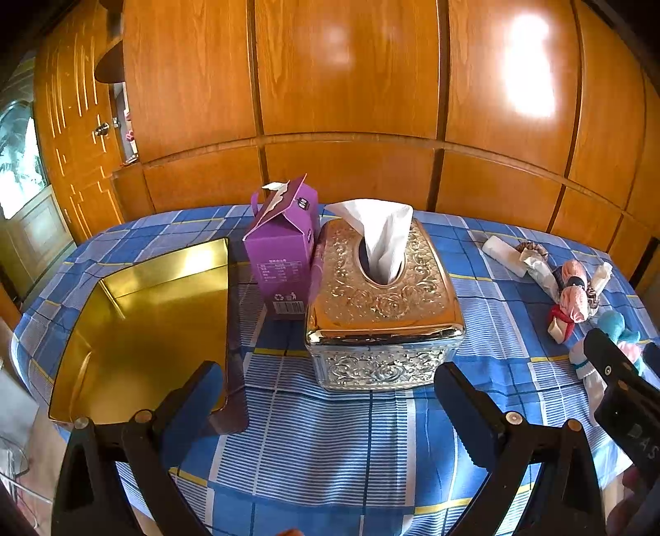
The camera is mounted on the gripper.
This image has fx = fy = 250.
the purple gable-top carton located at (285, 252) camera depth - 22.9 cm
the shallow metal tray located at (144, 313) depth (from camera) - 31.7 cm
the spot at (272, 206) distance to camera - 22.8 cm
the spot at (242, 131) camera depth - 45.8 cm
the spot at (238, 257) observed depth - 40.4 cm
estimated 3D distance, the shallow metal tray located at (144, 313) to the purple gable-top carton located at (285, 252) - 26.9 cm
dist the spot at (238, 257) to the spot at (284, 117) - 31.0 cm
